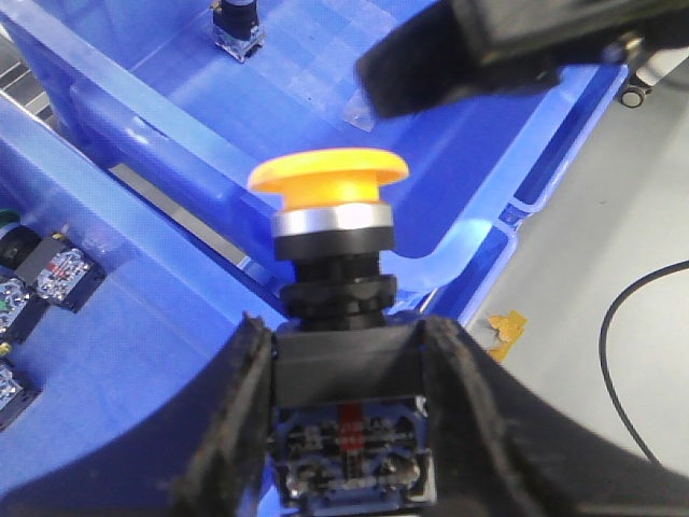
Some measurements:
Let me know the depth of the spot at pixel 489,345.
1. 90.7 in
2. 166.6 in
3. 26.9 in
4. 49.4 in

4

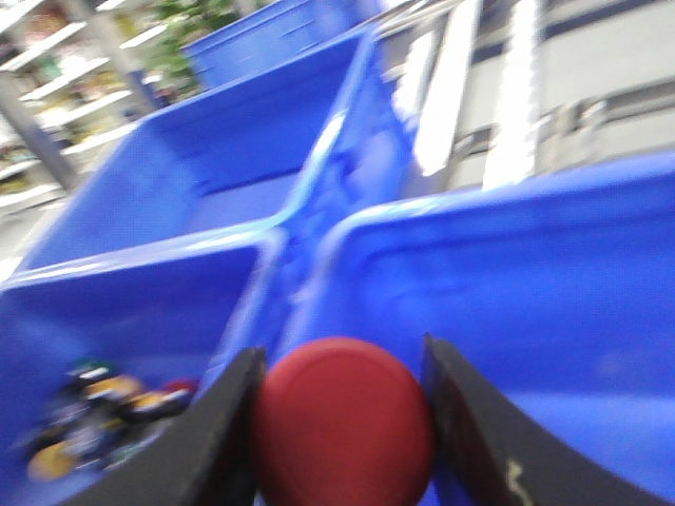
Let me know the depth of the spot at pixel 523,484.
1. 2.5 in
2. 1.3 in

1

